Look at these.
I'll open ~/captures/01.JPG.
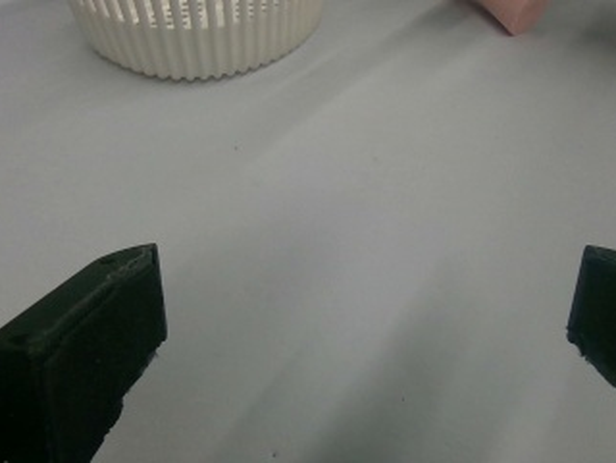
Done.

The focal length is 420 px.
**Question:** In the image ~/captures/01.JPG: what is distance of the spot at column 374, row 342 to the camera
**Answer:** 151 mm

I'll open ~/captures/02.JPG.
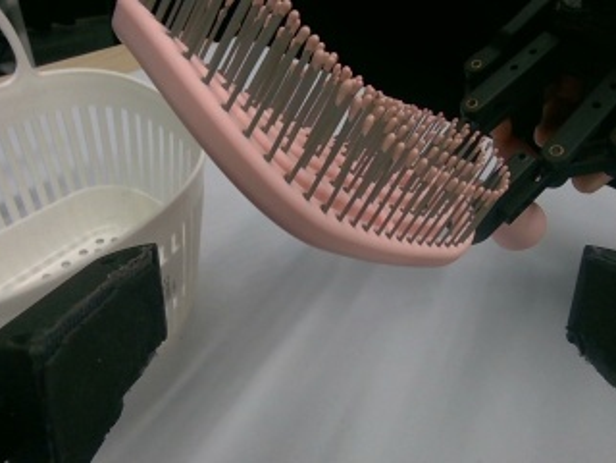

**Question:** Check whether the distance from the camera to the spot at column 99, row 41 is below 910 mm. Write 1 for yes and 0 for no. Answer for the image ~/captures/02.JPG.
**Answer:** 0

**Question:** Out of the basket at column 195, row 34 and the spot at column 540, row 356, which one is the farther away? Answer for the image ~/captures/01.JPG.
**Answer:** The basket at column 195, row 34

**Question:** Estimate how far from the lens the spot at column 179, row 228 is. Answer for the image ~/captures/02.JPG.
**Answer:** 170 mm

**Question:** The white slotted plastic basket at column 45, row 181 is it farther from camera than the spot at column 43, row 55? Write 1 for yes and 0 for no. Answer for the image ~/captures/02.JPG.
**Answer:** 0

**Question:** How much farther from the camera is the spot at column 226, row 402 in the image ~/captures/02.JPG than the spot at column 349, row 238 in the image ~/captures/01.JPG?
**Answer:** 33 mm

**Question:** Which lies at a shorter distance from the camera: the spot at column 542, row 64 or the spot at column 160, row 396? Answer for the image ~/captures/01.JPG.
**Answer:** The spot at column 160, row 396

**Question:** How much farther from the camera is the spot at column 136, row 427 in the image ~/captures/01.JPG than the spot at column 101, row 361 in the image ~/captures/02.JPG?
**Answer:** 63 mm

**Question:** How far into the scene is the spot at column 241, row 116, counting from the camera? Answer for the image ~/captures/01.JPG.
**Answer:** 218 mm

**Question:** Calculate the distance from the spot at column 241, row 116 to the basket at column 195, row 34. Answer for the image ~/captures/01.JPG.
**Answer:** 44 mm

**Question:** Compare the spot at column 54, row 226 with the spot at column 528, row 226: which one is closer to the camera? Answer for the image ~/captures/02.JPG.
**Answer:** The spot at column 528, row 226

